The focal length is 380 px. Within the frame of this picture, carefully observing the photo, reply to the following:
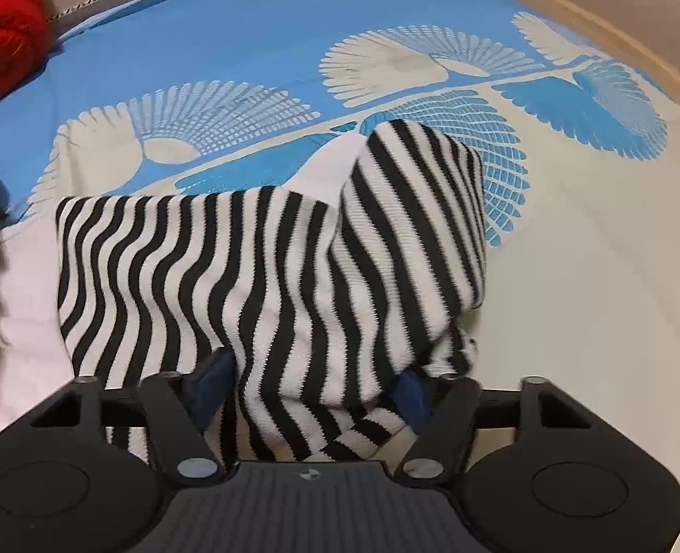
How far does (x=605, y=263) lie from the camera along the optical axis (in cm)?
21.5

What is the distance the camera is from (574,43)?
430 millimetres

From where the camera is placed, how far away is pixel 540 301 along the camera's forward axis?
0.20m

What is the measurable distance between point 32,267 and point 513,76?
0.47 meters

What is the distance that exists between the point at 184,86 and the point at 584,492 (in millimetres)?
418

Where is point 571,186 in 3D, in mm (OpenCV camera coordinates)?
(180, -67, 254)

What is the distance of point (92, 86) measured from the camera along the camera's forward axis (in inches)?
14.23

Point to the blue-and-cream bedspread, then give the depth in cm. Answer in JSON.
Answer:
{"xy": [264, 26], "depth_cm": 42.1}

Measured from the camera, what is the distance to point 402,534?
0.04m

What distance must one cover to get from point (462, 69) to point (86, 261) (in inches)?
15.13

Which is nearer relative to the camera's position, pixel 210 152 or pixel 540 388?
pixel 540 388

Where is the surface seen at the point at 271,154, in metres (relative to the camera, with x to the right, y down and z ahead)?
(-0.049, -0.089, 0.267)

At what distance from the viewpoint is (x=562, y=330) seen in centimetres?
18.9

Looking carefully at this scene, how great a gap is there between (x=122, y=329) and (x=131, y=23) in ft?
2.10

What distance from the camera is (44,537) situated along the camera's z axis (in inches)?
1.24

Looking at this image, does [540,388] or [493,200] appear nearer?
[540,388]

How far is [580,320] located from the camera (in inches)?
7.57

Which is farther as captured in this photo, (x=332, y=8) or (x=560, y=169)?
(x=332, y=8)
